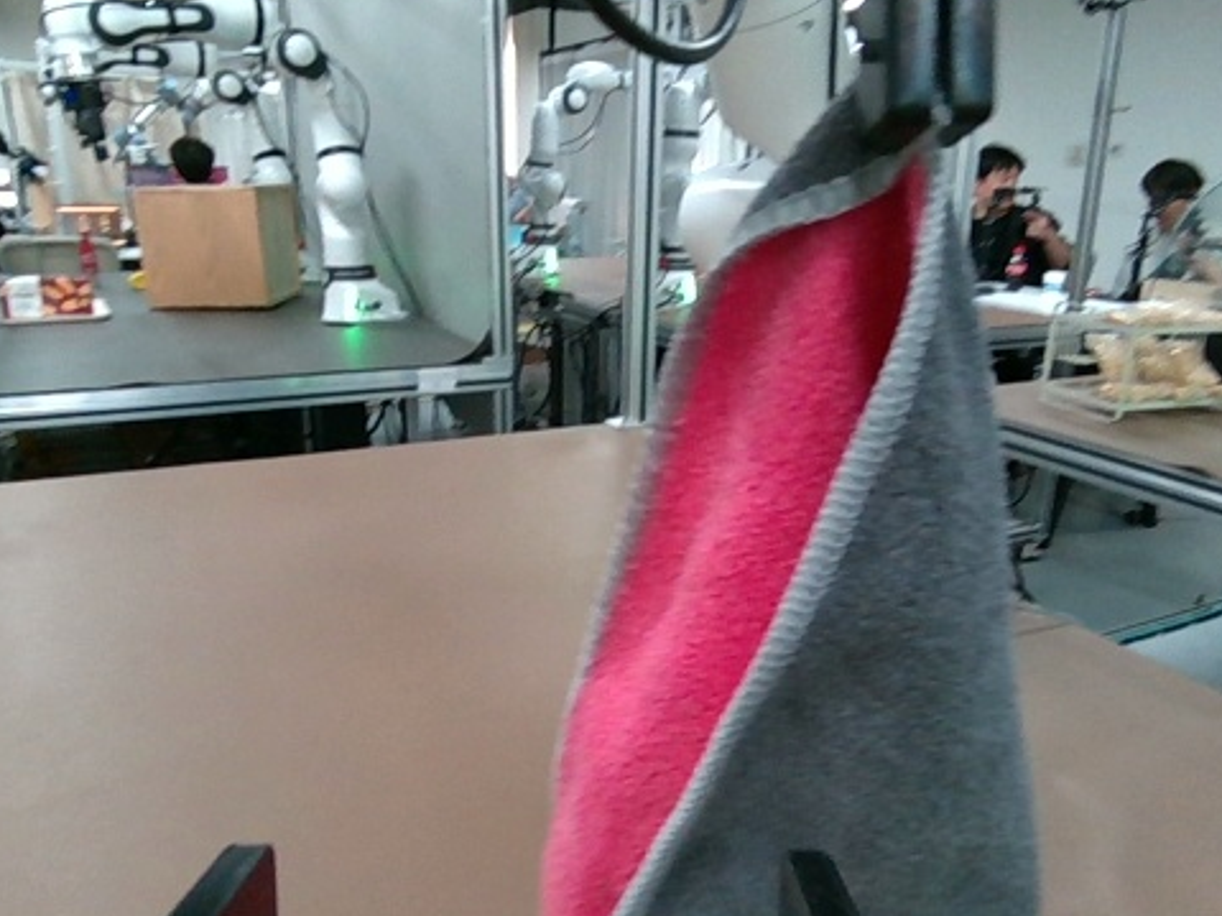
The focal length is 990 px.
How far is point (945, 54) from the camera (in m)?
0.168
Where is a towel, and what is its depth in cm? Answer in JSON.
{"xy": [797, 682], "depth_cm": 18.6}
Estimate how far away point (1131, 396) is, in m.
1.741
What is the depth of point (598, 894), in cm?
19.9
